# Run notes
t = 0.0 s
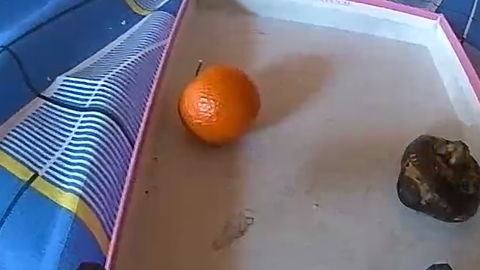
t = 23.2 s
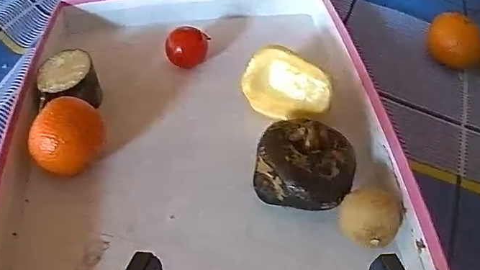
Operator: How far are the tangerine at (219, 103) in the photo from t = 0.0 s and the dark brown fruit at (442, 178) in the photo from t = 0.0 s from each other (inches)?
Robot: ~4.4 inches
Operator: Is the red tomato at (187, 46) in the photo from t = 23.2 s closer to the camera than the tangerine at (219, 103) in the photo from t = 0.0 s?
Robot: Nope
